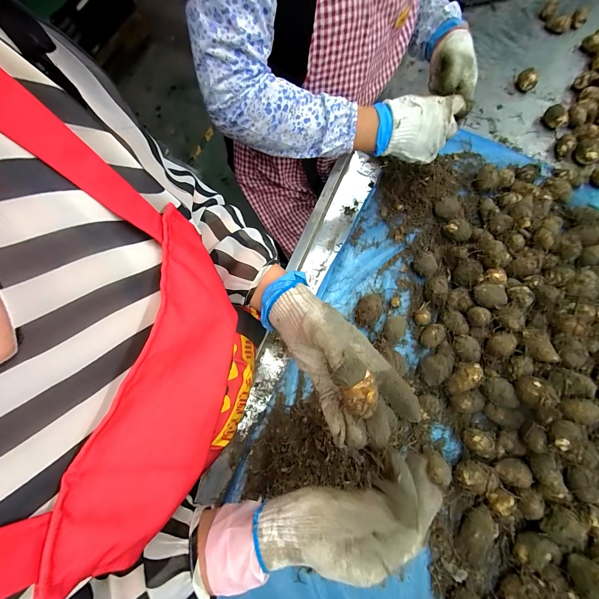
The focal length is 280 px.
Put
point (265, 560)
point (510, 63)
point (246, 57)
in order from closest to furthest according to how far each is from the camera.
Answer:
1. point (265, 560)
2. point (246, 57)
3. point (510, 63)

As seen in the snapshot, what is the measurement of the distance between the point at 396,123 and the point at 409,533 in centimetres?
46.1

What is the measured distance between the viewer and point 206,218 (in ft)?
1.069

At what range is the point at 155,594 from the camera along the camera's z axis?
22.5cm

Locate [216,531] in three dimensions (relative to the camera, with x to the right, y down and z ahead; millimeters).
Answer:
(-73, 204, 249)

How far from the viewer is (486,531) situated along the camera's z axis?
384 millimetres

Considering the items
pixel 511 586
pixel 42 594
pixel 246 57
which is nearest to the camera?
pixel 42 594

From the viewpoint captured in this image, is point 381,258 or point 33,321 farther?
point 381,258

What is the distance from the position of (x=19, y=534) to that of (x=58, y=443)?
3.8 cm

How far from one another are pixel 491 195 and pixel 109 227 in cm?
65.5

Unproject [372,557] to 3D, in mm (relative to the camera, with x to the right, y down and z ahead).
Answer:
(55, 192, 211)

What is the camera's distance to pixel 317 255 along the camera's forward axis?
1.741 ft

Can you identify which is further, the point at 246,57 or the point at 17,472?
the point at 246,57

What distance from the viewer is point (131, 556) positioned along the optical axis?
0.645 feet

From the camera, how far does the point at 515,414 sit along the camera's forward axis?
0.429 metres

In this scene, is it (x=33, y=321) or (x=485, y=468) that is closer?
(x=33, y=321)

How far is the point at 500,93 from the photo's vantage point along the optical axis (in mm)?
676

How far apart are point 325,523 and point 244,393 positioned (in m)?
0.177

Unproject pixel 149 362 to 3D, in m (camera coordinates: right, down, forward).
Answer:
(-0.097, 0.041, 0.184)

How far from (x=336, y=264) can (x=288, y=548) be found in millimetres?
406

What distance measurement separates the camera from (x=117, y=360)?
17.9 centimetres

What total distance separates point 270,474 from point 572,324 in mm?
520

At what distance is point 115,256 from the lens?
180mm
